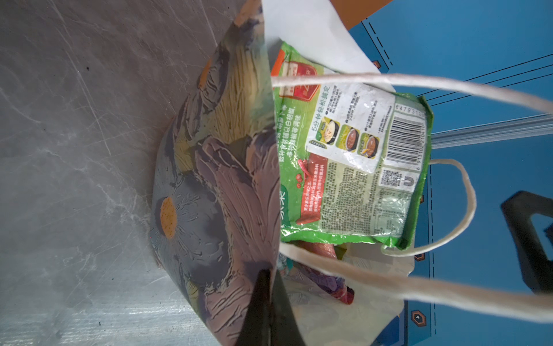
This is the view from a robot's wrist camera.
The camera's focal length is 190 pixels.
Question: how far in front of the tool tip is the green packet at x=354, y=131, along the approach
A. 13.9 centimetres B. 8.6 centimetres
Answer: B. 8.6 centimetres

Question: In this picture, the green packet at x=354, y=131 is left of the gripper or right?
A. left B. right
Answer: B. right

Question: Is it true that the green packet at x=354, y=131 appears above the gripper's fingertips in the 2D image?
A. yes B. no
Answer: A. yes

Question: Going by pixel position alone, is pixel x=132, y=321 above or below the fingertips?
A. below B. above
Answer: A. below

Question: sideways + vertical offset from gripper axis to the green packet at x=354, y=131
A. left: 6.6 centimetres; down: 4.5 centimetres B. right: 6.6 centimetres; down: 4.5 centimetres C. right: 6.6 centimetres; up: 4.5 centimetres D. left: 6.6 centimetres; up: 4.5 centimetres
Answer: C. right: 6.6 centimetres; up: 4.5 centimetres

